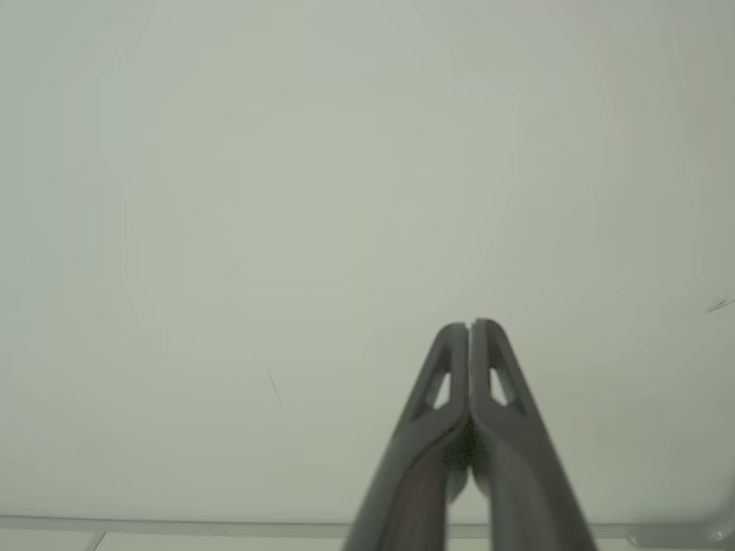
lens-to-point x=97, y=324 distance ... 895 mm
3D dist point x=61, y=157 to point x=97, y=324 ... 253 mm
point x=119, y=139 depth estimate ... 760 mm
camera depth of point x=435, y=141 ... 709 mm
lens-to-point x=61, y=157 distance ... 779 mm
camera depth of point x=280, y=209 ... 776 mm
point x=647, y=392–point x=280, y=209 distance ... 629 mm
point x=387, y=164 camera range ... 731 mm
